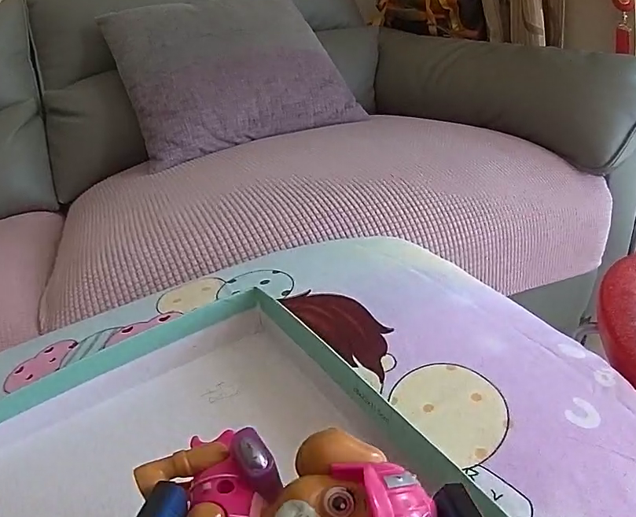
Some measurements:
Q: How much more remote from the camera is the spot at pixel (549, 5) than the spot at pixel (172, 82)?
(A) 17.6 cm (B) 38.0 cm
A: (A)
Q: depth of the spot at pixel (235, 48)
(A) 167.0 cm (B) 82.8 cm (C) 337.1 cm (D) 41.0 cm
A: (B)
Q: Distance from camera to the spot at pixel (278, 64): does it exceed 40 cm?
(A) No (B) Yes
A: (B)
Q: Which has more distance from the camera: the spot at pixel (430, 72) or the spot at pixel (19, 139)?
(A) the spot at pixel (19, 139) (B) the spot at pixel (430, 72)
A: (B)
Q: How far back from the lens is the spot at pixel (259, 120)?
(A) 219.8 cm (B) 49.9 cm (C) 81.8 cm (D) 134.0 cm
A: (C)
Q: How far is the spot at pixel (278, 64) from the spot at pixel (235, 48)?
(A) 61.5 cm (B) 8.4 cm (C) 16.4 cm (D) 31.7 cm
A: (B)
